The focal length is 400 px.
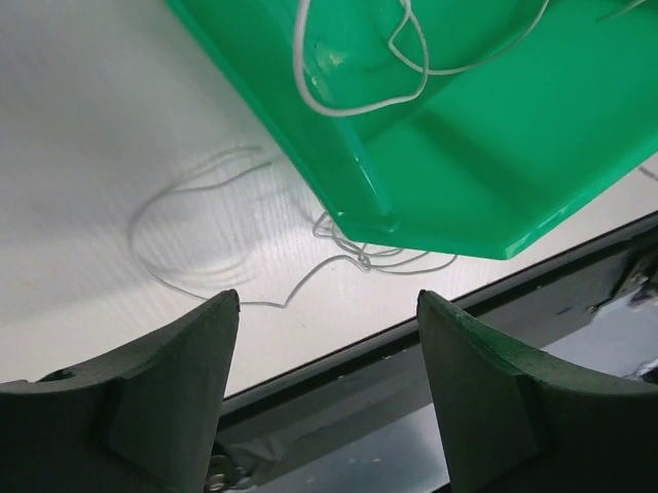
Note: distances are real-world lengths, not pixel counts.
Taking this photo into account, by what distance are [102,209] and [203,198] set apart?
0.036 m

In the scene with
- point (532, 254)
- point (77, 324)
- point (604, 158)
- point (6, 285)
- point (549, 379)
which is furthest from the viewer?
point (532, 254)

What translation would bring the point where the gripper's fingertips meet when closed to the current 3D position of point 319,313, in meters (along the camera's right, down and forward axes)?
(-0.006, 0.020, 0.096)

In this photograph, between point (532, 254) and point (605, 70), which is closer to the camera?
point (605, 70)

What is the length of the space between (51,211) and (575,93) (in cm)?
19.0

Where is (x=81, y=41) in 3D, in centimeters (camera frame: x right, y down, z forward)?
(-7.1, -6.0, 11.4)

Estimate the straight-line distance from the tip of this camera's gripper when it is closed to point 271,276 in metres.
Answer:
0.065

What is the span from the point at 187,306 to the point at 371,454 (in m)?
0.342

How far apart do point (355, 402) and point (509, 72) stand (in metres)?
0.275

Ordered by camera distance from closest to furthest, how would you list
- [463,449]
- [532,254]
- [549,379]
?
[549,379] → [463,449] → [532,254]

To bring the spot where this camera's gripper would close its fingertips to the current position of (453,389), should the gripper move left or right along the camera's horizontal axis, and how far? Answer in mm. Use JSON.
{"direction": "right", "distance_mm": 36}

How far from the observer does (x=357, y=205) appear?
0.470ft

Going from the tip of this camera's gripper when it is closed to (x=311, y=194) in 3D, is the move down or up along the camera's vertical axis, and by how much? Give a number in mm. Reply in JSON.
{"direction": "up", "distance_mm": 44}

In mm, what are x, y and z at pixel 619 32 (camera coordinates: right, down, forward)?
(105, -80, 145)

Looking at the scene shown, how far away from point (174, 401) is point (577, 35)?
18.5 cm

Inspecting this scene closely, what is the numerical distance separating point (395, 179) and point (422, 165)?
1.1cm

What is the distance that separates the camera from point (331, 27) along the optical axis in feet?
0.440

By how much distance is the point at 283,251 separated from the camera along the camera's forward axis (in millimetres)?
199

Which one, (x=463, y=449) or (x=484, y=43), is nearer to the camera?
(x=463, y=449)

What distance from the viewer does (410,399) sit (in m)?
0.386

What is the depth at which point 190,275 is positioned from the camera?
0.610ft

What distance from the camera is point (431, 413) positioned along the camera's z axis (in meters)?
0.439

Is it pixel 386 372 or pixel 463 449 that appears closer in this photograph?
pixel 463 449

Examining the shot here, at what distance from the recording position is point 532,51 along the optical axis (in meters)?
0.157

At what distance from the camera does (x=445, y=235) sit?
13.9cm

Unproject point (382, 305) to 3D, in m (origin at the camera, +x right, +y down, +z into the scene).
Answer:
(0.034, 0.035, 0.269)

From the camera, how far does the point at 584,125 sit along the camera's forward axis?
5.32 inches
